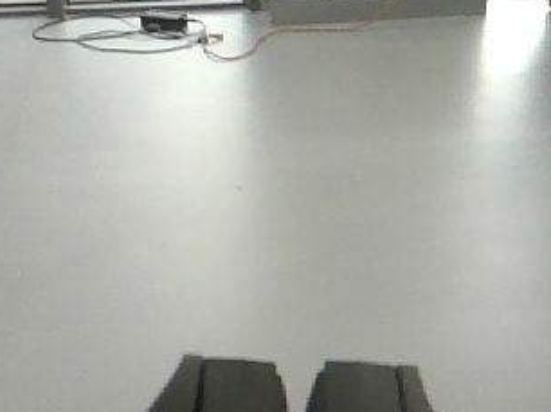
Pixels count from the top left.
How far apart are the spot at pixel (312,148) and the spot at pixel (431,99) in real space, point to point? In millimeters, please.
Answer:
543
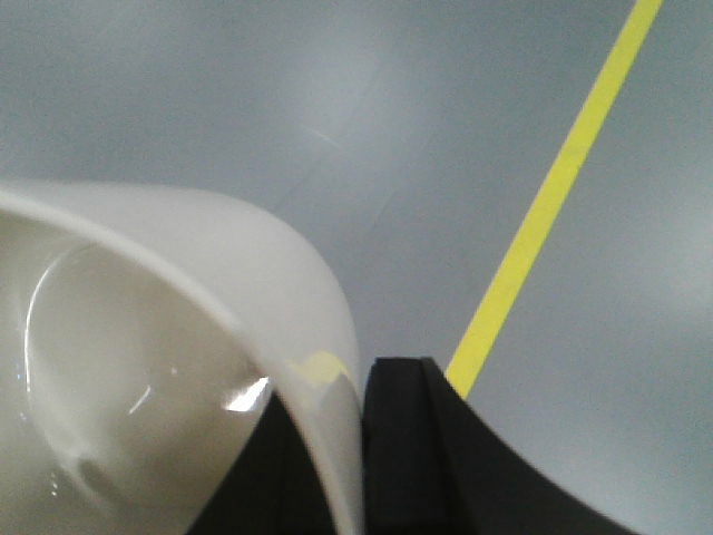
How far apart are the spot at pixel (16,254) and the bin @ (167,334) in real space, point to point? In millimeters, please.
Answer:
43
